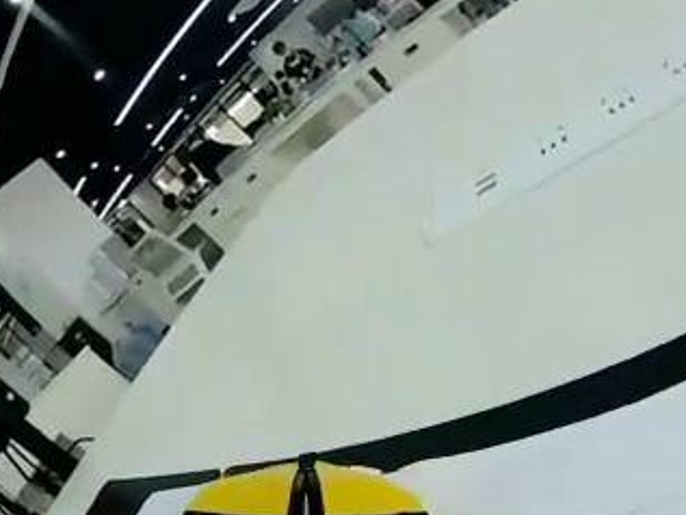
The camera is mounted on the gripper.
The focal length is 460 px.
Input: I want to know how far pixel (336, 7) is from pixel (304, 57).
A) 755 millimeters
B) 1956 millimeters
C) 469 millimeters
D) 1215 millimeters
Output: A
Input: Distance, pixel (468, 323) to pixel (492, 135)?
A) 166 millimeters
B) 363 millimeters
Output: A
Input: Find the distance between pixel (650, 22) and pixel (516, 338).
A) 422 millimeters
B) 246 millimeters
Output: B
